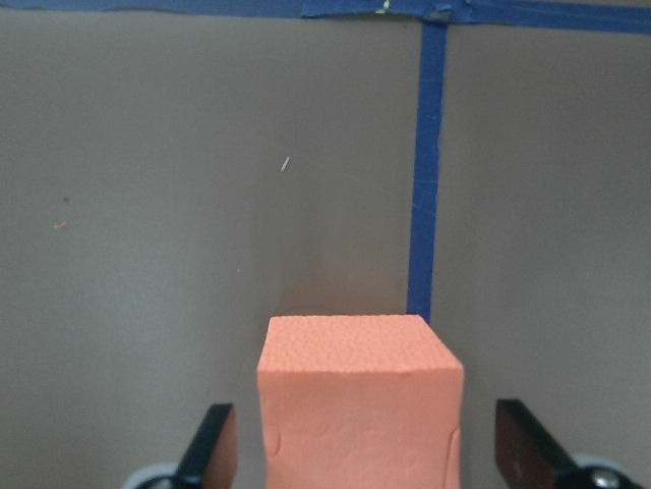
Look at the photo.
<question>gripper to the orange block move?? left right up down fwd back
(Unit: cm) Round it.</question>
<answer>left 0 cm, then up 2 cm, then back 2 cm</answer>
